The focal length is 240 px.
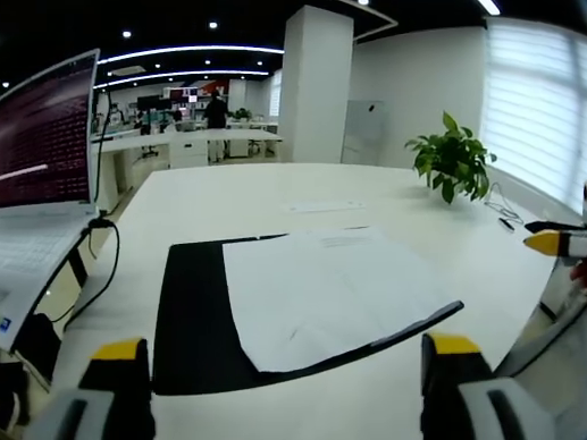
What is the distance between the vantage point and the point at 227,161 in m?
4.461

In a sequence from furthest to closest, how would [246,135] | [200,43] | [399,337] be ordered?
1. [200,43]
2. [246,135]
3. [399,337]

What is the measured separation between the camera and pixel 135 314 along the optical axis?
26.9cm

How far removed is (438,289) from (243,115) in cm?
569.7

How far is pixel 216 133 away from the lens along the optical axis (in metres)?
2.686

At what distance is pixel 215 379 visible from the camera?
0.690 ft

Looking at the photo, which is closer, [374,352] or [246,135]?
[374,352]

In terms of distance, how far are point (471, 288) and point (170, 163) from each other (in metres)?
2.452

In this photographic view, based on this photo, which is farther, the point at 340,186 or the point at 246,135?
the point at 246,135

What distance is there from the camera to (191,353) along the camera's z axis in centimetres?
23.6

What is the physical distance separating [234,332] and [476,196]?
41.91 inches

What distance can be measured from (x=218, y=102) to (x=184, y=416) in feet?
15.530

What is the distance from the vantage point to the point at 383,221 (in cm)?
63.3

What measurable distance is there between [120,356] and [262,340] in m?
0.223

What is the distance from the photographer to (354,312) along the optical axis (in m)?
0.314

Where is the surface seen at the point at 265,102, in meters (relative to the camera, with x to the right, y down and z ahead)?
(-0.832, -3.575, 6.598)

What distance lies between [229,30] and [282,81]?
211.6 cm

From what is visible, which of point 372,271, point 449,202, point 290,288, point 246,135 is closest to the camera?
point 290,288

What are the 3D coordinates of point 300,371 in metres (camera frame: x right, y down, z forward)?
(0.009, 0.172, 0.233)

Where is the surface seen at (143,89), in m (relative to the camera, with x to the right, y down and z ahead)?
(-4.232, -3.840, 5.093)

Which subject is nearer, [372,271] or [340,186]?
[372,271]

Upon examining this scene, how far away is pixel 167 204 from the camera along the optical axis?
62.9 cm

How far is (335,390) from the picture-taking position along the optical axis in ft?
0.690
